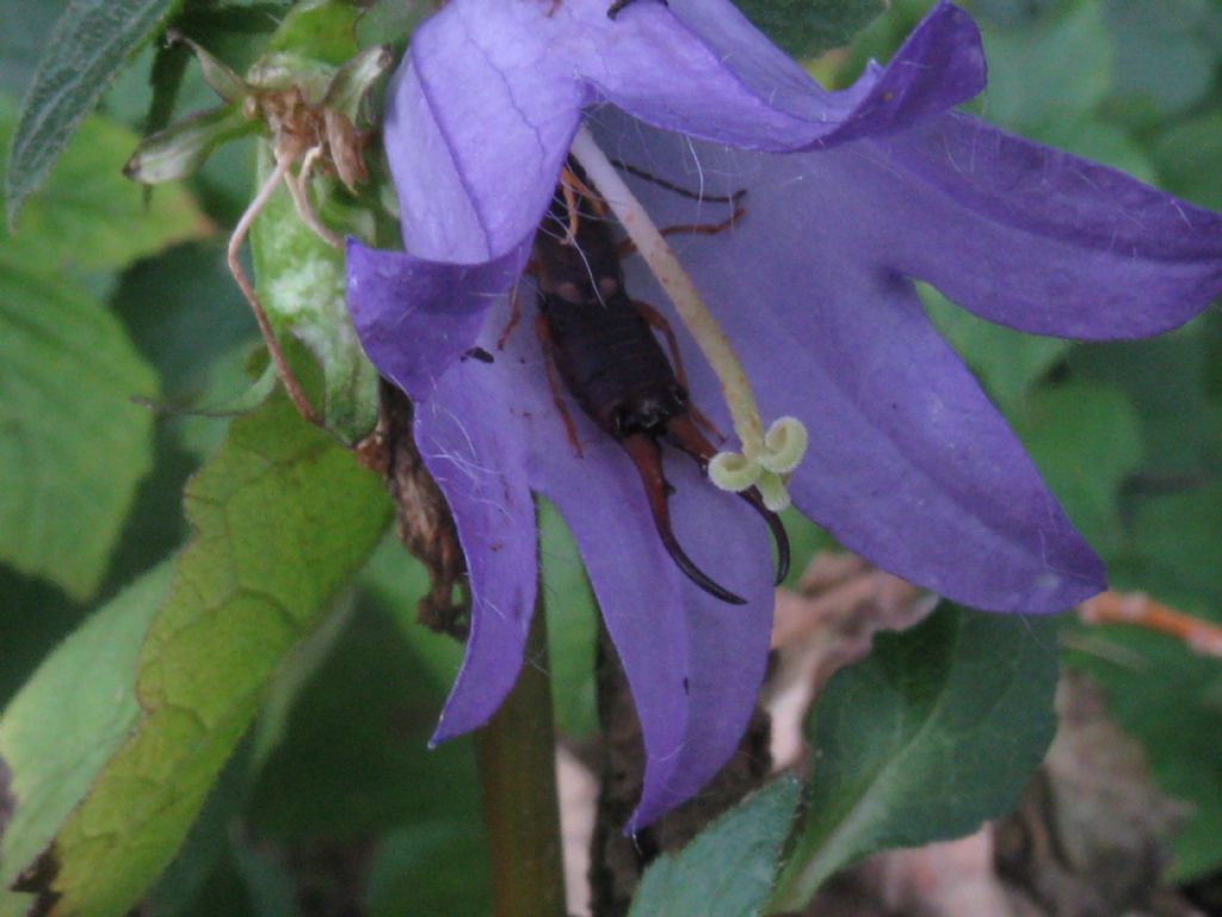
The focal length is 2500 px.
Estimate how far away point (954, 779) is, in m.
0.104
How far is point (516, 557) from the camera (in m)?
0.083
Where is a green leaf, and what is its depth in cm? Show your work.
Position in the image: (924, 739)
Edge pixels: (779, 893), (1049, 621)
Span in the image = sqrt((1049 - 779)^2 + (893 - 621)^2) = 383 px
True span ≈ 1.6 cm
Depth = focal length * true span / span in the image = 2500 * 1.6 / 383 = 10.4 cm
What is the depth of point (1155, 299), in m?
0.085
